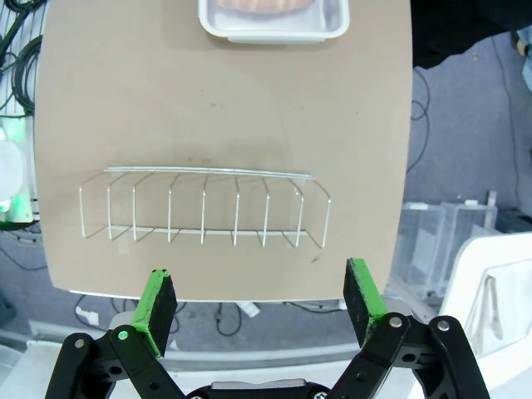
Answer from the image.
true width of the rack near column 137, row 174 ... 110 millimetres
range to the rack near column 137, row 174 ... 406 millimetres
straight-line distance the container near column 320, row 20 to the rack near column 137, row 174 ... 349 millimetres
